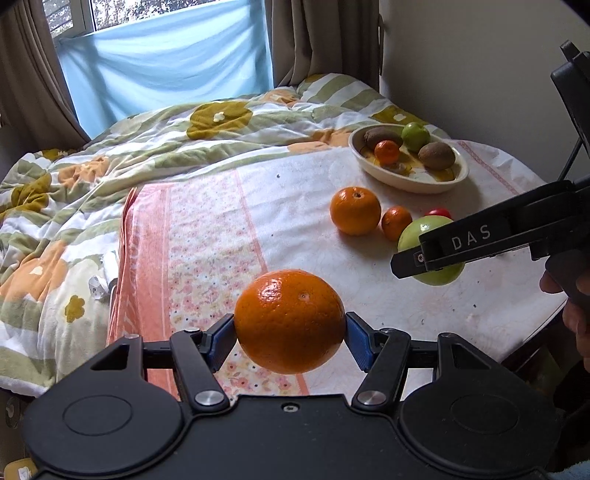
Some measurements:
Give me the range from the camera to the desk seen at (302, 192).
37.0 centimetres.
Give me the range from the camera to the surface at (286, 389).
20.6 centimetres.
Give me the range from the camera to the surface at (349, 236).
31.2 centimetres.
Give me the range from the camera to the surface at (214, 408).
5.8 centimetres.
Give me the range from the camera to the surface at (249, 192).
37.7 centimetres.
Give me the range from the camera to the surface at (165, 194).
39.0 centimetres.
